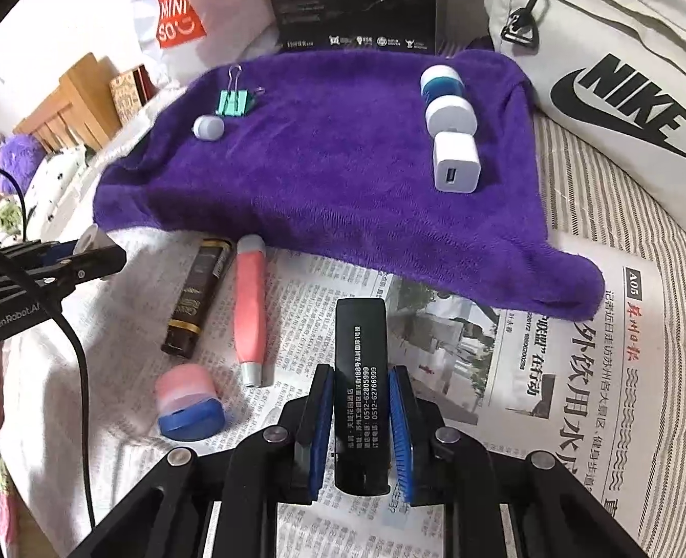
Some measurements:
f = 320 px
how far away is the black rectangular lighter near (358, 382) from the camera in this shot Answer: 4.5 in
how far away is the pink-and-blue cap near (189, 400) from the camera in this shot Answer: 5.1 in
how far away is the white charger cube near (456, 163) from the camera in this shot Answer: 6.5 in
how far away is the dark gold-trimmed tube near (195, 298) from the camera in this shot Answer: 6.7 in
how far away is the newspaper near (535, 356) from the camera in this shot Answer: 5.2 in
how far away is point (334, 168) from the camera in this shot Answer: 8.2 in
